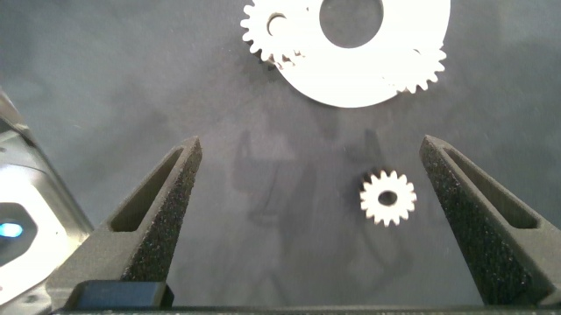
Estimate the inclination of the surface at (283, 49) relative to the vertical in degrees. 81
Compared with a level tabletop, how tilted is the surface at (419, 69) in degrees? 38
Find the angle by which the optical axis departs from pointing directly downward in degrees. 13
